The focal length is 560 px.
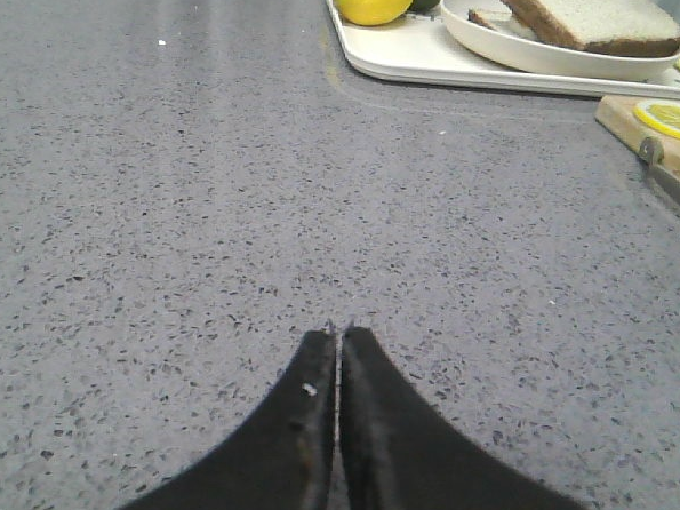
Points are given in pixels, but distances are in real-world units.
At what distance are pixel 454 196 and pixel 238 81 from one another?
17.1 cm

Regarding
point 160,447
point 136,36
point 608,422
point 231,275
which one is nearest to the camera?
point 160,447

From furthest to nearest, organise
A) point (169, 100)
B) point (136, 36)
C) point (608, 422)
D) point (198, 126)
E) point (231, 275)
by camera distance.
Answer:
point (136, 36)
point (169, 100)
point (198, 126)
point (231, 275)
point (608, 422)

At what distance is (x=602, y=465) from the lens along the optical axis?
0.158m

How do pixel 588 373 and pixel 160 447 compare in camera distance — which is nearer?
pixel 160 447

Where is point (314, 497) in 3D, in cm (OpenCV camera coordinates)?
(-0.3, 2.7, 6.5)

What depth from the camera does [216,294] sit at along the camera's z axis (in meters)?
0.195

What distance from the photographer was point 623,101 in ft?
1.191

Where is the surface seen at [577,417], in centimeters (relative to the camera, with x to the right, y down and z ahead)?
(7.1, 4.8, 17.1)

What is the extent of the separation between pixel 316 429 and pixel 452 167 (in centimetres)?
23.7

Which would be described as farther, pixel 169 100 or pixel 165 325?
pixel 169 100

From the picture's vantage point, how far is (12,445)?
14.2 centimetres

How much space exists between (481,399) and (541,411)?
0.70 inches

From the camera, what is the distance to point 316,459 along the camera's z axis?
2.84 inches

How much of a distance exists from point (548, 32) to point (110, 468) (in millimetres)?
405

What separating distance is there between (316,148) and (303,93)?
78 millimetres

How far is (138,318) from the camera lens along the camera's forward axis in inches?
7.15

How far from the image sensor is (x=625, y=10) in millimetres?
444

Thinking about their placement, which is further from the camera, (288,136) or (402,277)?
(288,136)

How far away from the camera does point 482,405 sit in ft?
0.558

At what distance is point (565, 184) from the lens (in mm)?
294

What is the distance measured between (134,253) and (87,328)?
40 millimetres

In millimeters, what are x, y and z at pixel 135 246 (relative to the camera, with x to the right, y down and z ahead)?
(-77, -3, 211)
